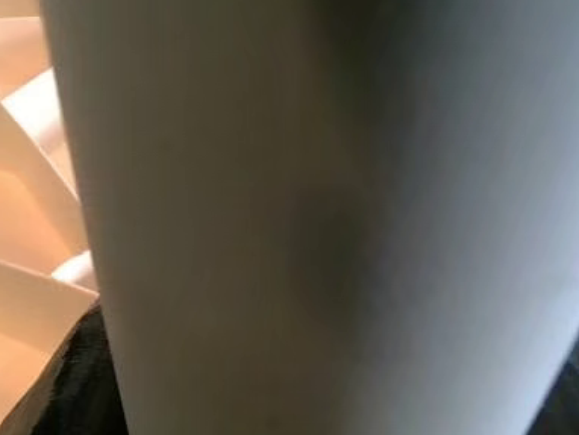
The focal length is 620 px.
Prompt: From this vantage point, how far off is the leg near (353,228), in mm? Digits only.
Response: 49

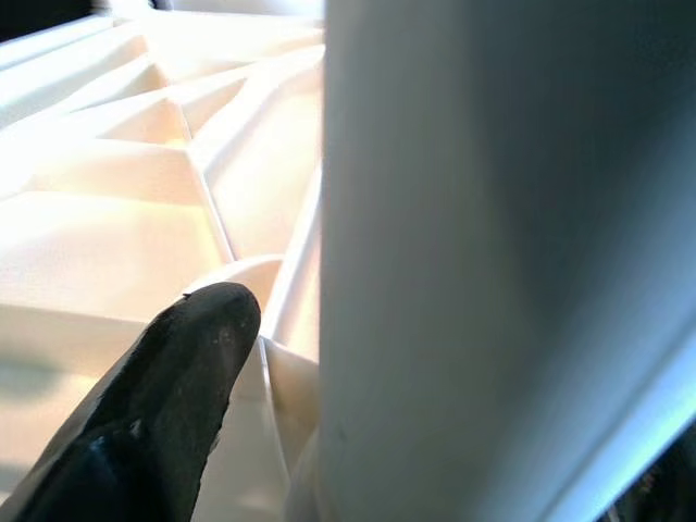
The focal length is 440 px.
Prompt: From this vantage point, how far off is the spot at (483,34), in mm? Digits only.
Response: 82

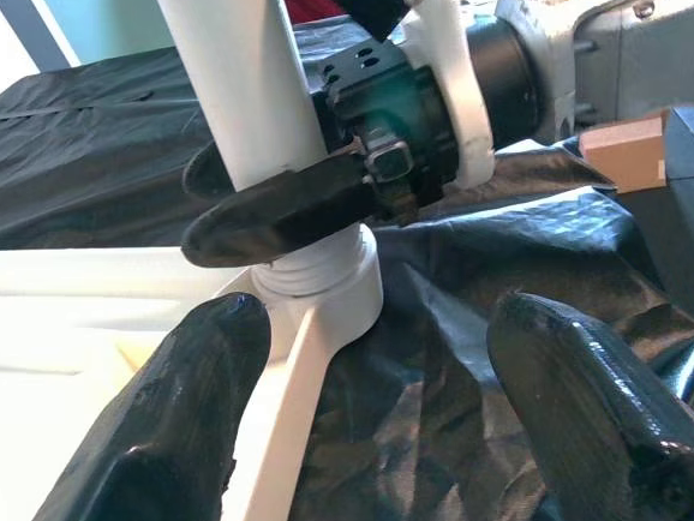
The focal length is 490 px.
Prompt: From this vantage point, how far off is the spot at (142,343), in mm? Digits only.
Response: 197

